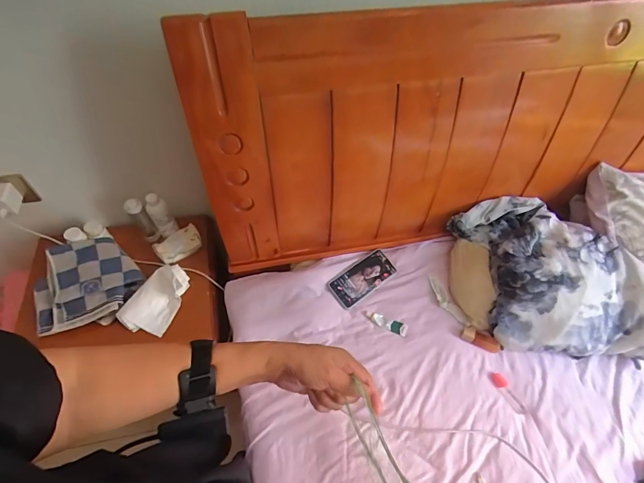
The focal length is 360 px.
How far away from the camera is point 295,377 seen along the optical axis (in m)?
0.409

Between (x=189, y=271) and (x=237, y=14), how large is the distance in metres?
0.580

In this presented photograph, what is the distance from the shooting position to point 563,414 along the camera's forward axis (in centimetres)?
72.3

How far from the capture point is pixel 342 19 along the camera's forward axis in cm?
53.6

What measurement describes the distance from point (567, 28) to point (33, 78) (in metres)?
1.006

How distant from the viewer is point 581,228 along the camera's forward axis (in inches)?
33.09

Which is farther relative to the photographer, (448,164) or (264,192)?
(448,164)

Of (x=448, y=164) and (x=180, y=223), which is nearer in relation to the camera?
(x=448, y=164)

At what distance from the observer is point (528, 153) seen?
0.801 meters

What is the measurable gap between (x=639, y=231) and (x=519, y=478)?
607 millimetres

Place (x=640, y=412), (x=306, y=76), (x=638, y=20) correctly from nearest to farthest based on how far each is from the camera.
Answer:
(x=306, y=76) < (x=638, y=20) < (x=640, y=412)

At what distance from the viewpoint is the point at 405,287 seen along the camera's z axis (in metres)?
0.867

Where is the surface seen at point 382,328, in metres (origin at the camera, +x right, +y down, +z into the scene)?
(0.136, 0.195, 0.810)

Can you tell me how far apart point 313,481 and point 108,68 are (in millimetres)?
819

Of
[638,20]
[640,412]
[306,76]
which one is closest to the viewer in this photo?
[306,76]

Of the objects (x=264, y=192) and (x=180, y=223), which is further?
(x=180, y=223)

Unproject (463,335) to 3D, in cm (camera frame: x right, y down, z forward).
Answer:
(31.2, 20.8, 79.4)

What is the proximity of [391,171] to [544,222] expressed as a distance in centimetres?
38.5

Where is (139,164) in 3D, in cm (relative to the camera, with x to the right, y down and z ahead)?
(-45.3, -19.0, 89.3)

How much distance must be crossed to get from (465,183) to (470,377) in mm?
425

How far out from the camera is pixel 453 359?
0.763m

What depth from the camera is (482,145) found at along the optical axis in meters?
0.775

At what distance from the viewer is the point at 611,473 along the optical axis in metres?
0.657
